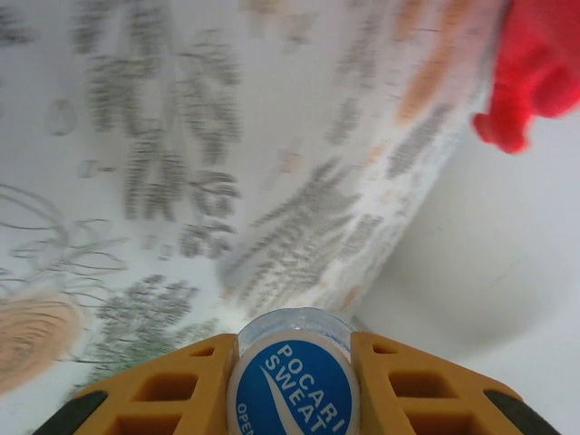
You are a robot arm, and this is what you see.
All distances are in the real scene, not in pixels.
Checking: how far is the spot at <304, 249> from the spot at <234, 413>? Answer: Approximately 6 in.
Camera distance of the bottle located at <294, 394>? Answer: Approximately 3 in.
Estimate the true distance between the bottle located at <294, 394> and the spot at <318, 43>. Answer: Approximately 4 in.
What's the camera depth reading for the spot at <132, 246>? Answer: Approximately 4 in.
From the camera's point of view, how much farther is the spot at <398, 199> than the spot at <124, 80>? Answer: Approximately 9 in.
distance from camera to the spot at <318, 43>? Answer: Approximately 4 in.
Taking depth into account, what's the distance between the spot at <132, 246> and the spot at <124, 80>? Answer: Approximately 2 in.
